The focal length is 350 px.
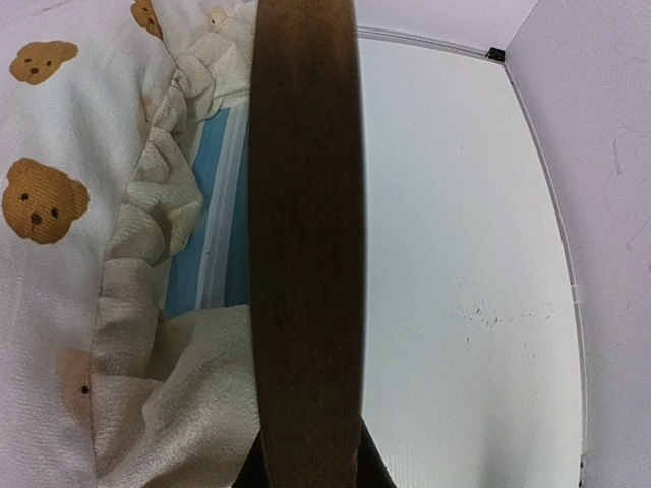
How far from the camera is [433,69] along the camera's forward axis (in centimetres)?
46.5

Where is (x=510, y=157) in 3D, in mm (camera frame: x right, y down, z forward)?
(266, -122, 426)

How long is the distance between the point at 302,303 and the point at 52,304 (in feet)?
0.40

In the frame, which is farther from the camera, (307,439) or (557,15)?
(557,15)

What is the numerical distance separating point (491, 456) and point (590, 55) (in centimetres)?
52.5

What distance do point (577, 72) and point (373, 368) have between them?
0.49 m

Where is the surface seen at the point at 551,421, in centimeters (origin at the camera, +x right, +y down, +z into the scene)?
(27.4, 20.8, 31.1)

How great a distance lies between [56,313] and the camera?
0.11m

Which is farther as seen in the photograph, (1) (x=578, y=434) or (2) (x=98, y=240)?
(1) (x=578, y=434)

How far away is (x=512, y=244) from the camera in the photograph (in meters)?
0.38

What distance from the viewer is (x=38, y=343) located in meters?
0.10

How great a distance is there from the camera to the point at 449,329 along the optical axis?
335 mm

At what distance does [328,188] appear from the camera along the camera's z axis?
43 millimetres

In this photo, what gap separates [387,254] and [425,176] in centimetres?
11.3

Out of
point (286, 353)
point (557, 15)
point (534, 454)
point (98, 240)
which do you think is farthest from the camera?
point (557, 15)

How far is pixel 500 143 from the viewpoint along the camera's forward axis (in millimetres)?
431

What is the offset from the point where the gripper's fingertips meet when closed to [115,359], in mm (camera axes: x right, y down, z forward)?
(-83, -5, 29)

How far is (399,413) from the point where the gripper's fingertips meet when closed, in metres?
0.25

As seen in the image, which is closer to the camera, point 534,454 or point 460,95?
point 534,454

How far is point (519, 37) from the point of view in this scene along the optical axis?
18.77 inches

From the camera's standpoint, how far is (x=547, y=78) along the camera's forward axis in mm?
430

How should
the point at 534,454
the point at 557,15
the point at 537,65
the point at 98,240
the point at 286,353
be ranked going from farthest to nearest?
the point at 537,65
the point at 557,15
the point at 534,454
the point at 98,240
the point at 286,353

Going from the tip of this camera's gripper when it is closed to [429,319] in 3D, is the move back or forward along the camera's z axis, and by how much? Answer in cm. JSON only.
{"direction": "forward", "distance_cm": 24.3}

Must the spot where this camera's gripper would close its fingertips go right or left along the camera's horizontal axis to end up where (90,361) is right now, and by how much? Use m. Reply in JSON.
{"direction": "left", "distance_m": 0.089}

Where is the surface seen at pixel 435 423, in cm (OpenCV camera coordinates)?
(11.6, 17.7, 30.2)

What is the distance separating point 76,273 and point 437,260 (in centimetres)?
32.9

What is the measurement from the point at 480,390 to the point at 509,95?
0.45 metres
